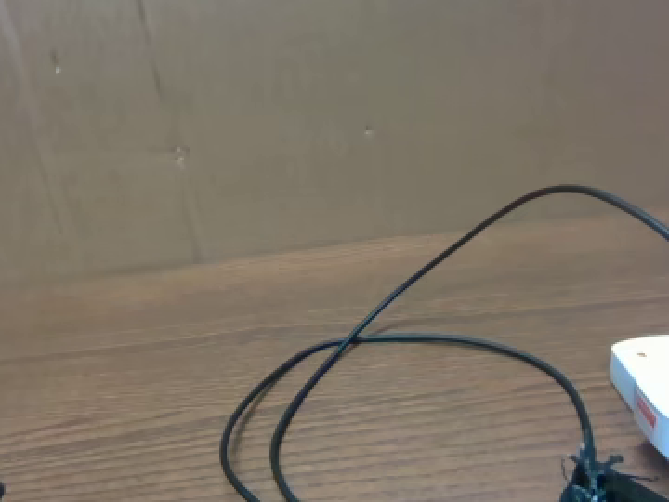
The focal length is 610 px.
distance from camera to the point at <41, 164>?
Answer: About 61.4 centimeters
which is deeper the point at <550, 19> or the point at <2, 289>
Answer: The point at <2, 289>
checking depth order, the point at <530, 97> or the point at <606, 400> nearer the camera?
Answer: The point at <606, 400>
